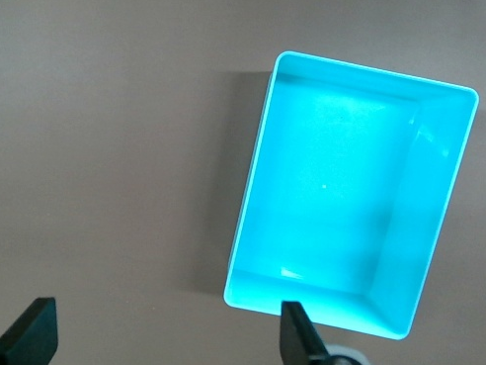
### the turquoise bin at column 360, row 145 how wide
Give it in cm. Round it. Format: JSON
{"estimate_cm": 25}

